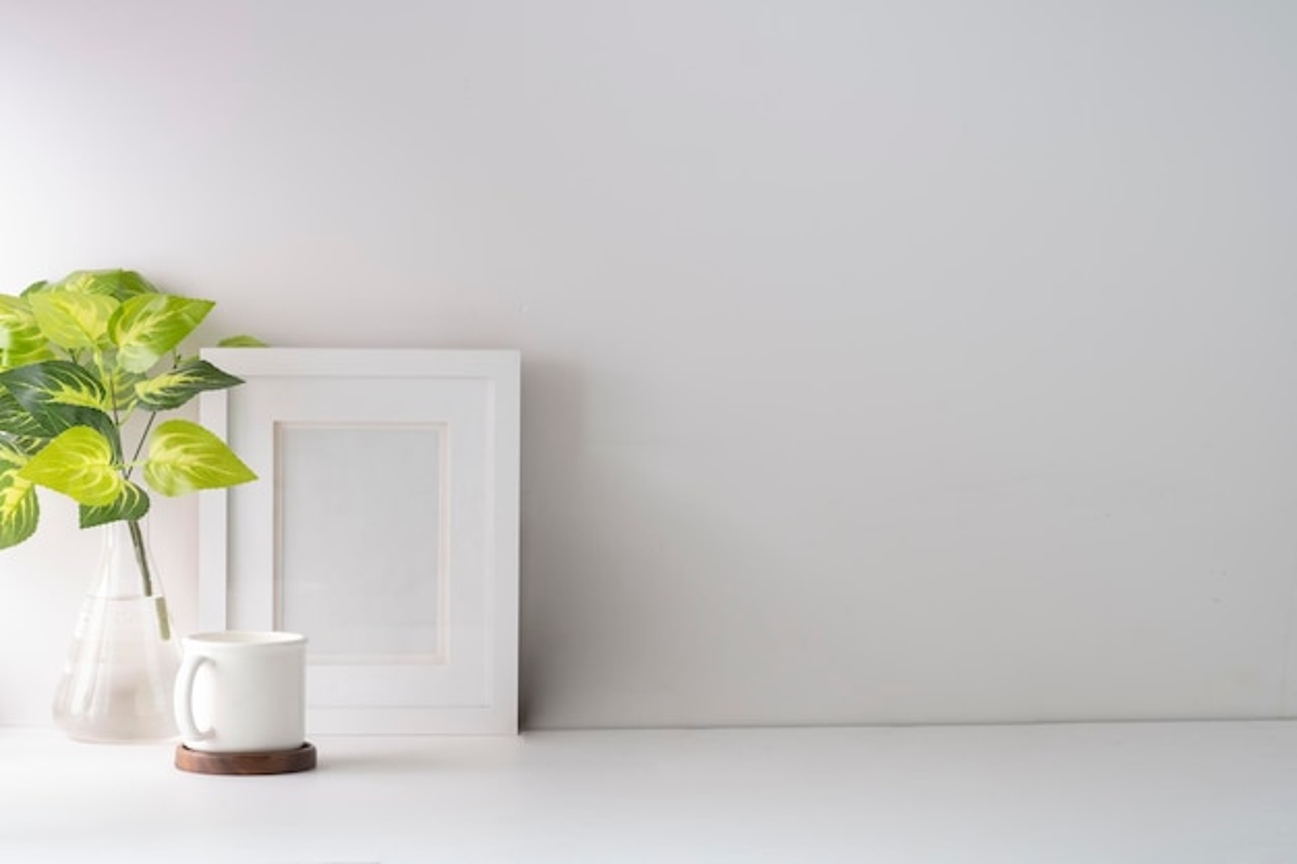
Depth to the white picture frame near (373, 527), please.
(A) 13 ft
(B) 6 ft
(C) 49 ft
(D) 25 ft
B
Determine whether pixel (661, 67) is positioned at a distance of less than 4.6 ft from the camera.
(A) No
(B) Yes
A
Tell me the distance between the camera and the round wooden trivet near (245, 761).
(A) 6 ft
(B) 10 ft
A
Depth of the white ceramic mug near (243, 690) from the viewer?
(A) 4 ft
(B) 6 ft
B
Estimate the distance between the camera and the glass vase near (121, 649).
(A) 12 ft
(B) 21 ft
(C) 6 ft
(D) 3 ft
C
